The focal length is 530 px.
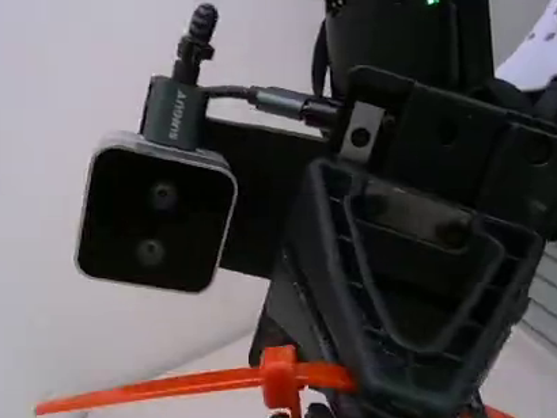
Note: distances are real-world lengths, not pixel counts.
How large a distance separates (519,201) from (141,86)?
29.71 inches

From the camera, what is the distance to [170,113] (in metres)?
0.16

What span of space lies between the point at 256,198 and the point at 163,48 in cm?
69.8

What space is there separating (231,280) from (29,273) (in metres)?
0.33

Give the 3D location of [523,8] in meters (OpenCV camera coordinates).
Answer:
(0.401, -0.327, 0.869)

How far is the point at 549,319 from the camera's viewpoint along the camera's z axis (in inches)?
25.03

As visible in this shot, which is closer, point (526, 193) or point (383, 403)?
point (383, 403)

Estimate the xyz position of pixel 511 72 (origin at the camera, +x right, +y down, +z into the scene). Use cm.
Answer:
(12.9, -7.5, 29.2)

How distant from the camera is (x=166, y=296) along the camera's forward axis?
0.92 m

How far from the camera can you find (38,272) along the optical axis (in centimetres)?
86.7

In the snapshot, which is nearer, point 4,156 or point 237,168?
point 237,168

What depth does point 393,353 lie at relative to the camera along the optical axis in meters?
0.09

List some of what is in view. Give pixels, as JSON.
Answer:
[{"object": "cable tie", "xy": [280, 377]}]

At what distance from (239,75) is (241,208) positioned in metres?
0.70

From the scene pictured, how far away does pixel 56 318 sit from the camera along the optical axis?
893mm

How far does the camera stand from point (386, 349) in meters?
0.09

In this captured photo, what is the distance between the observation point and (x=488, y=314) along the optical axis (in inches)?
4.41

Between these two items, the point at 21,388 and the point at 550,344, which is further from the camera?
the point at 21,388
